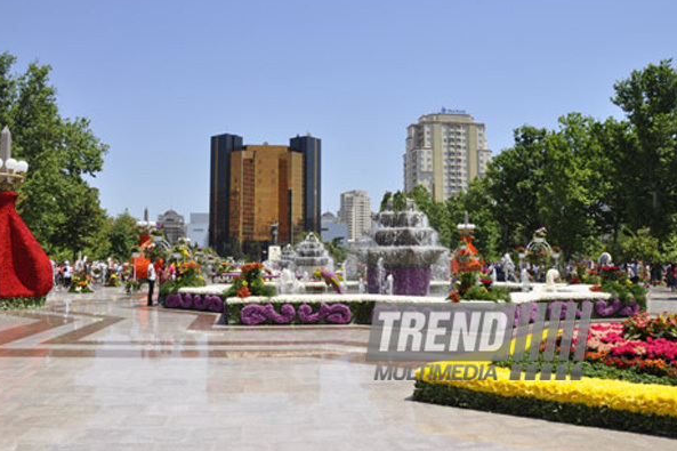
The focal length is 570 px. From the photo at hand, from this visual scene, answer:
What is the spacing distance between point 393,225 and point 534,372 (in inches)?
545

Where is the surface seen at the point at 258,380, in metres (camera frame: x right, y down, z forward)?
(-1.20, 2.33, 8.60)

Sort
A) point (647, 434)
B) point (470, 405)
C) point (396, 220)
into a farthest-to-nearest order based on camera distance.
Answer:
point (396, 220) → point (470, 405) → point (647, 434)

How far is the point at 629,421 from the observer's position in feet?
20.0

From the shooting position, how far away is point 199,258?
3153 cm

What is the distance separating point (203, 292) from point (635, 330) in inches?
567

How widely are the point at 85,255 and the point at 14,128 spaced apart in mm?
32457

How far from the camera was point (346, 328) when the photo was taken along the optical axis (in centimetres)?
1510

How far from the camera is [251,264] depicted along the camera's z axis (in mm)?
16149

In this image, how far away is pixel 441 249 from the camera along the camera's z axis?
1990cm

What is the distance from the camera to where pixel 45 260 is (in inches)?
797

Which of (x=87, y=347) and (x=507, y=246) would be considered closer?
(x=87, y=347)

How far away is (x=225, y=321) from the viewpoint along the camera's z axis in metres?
16.0

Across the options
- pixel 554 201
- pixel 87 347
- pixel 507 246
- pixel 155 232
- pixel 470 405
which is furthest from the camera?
pixel 507 246

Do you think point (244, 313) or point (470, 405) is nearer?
point (470, 405)

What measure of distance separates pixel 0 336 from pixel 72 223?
117ft

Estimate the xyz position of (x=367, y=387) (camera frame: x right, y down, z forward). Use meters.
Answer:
(0.41, 2.32, 8.24)

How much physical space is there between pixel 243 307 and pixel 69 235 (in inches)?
1456

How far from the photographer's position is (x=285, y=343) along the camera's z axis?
41.4ft

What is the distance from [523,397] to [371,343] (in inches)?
243

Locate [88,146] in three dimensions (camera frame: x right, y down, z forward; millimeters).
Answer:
(-16242, -5113, 36763)

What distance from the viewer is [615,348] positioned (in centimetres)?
752

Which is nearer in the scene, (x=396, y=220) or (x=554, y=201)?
(x=396, y=220)
